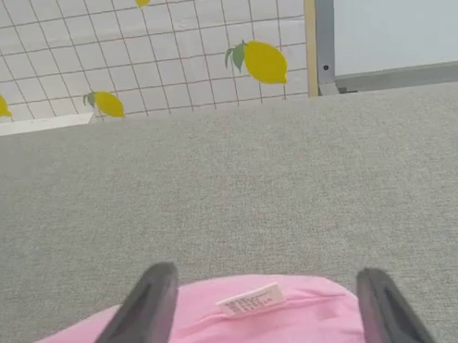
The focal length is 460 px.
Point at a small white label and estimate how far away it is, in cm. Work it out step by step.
Pixel: (264, 299)
Edges: (223, 312), (282, 292)
Apparent span = sqrt((282 - 223)^2 + (312 - 292)^2) = 62 px
True span ≈ 3.0 cm
Distance = focal length * true span / apparent span = 460 * 3.0 / 62 = 22.3 cm
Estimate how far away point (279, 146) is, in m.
0.34
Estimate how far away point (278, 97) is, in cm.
86.1
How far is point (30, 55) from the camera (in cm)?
82.0
